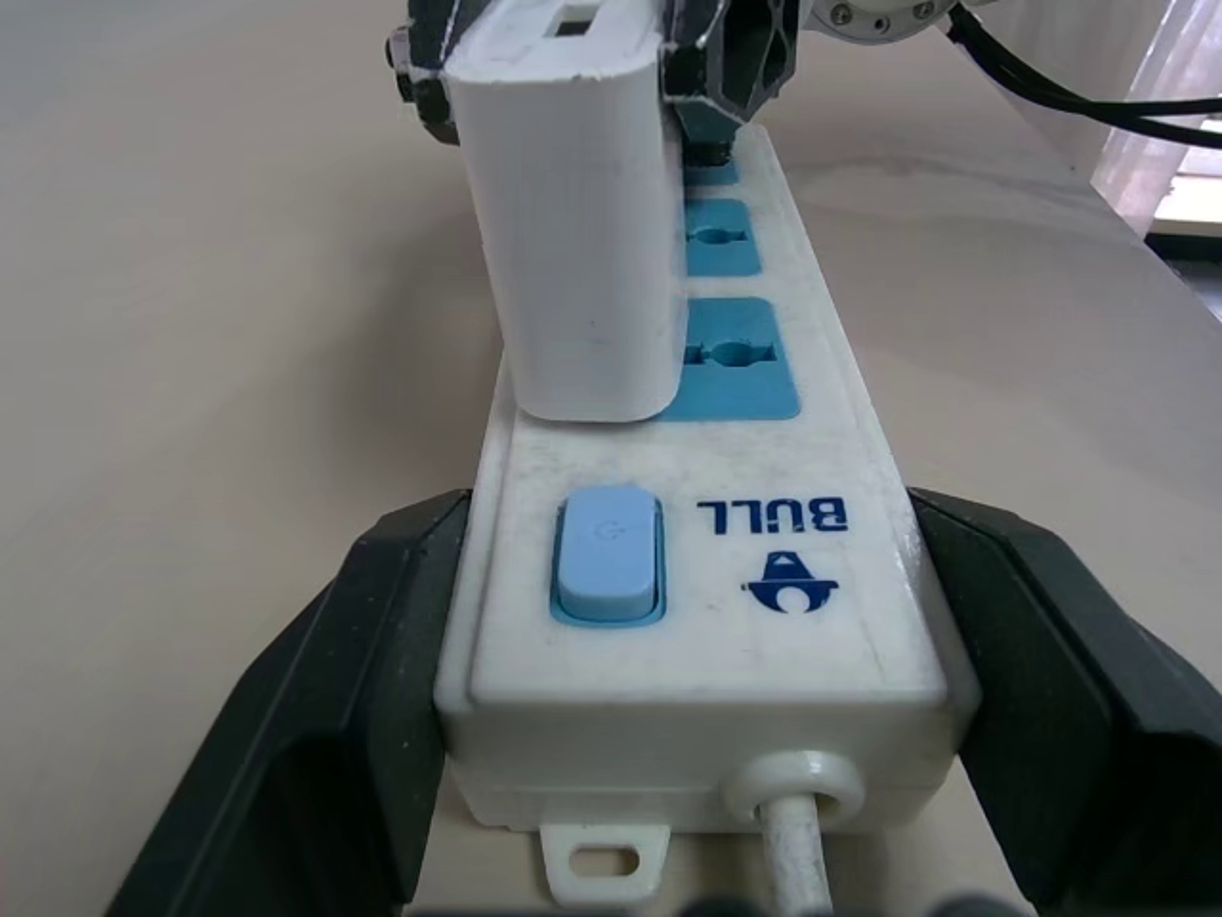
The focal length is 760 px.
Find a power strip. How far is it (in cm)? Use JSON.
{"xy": [791, 660], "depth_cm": 7.8}
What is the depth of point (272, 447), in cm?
14.9
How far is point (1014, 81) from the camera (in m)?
0.24
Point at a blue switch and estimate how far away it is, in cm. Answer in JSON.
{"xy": [608, 539], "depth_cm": 8.7}
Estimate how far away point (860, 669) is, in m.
0.08
